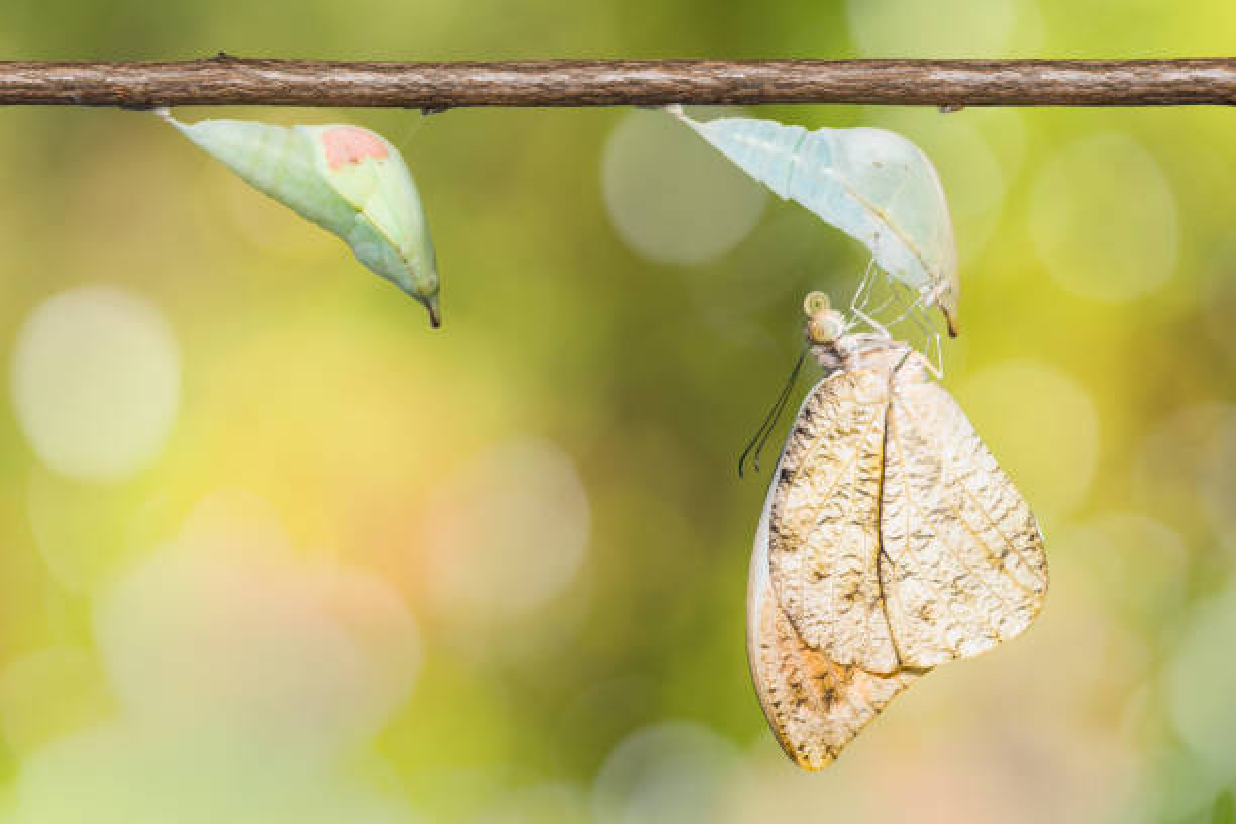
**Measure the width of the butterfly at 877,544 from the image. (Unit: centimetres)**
3.2 centimeters.

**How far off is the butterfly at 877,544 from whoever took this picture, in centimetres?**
16.1 centimeters.

